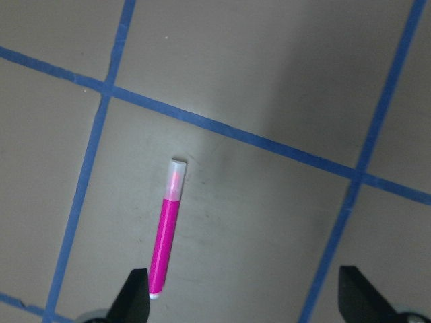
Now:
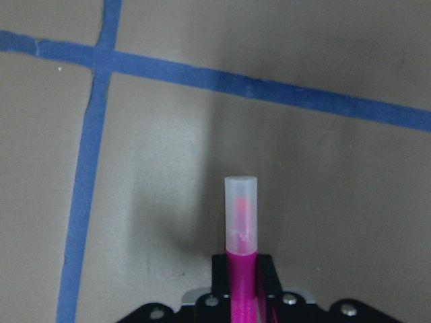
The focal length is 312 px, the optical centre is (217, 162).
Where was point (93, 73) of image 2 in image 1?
[102, 95]
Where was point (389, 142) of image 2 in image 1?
[251, 154]
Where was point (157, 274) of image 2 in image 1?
[121, 205]
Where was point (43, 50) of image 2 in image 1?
[78, 80]
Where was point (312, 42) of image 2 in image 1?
[216, 95]
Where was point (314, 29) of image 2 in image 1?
[218, 89]
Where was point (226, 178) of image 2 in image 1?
[161, 160]
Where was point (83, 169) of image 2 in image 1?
[90, 144]
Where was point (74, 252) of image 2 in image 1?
[80, 186]
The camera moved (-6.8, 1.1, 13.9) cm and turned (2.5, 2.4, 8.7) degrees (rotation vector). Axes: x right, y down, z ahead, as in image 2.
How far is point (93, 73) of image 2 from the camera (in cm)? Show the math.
Match in image 1: (102, 95)
Lens distortion: small
With the camera's turn undone = (102, 95) rotated by (-2.5, -2.4, -8.7) degrees = (80, 127)
Disparity in y = 127 − 73 = 54 px
Pixels from centre = 127 − 162 = -35 px
Depth = (focal length × move down − pixels from centre × move ahead) / disparity = (312 × 1.1 − (-35) × 13.9) / 54 = (343.2 − (-486.5)) / 54 = 829.7 / 54 = 15.4 cm
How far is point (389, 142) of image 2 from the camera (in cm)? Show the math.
Match in image 1: (251, 154)
Lens distortion: small
With the camera's turn undone = (251, 154) rotated by (-2.5, -2.4, -8.7) degrees = (237, 164)
Disparity in x = 237 − 389 = -152 px
Pixels from centre = 237 − 217 = 20 px
Depth = (focal length × move right − pixels from centre × move ahead) / disparity = (312 × (-6.8) − 20 × 13.9) / (-152) = (-2121.6 − 278) / (-152) = -2399.6 / (-152) = 15.8 cm
